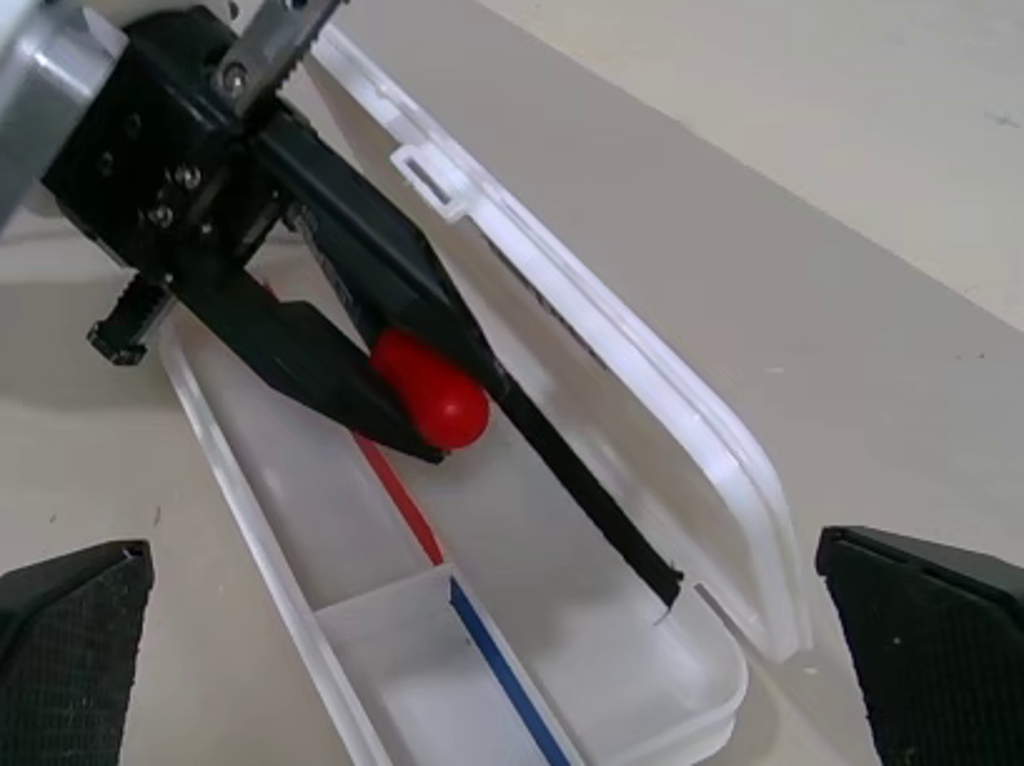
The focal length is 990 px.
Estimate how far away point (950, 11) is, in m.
0.502
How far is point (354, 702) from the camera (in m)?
0.204
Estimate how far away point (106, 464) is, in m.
0.268
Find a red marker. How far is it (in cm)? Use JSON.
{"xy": [449, 409], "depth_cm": 22.2}
